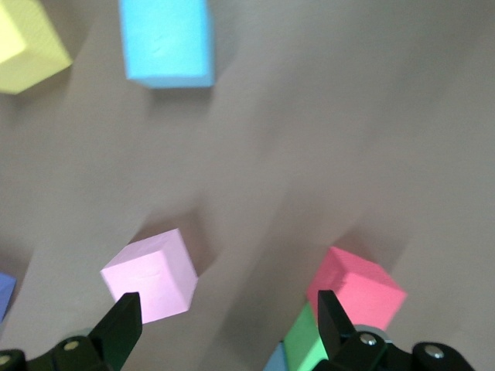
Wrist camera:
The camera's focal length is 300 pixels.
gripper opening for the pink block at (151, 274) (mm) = 83
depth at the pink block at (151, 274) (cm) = 26.1
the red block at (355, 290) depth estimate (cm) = 26.1
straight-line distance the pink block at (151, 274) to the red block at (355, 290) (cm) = 17.9
